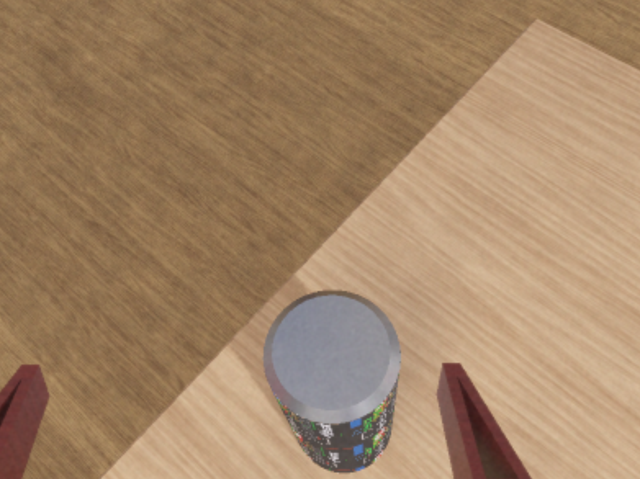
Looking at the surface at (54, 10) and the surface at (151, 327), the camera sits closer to the surface at (151, 327).
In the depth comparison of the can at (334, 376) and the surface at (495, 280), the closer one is the can at (334, 376).
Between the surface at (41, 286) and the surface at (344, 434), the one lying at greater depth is the surface at (41, 286).
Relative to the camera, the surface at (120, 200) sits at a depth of 1.530 metres.
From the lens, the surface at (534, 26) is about 0.495 metres away.
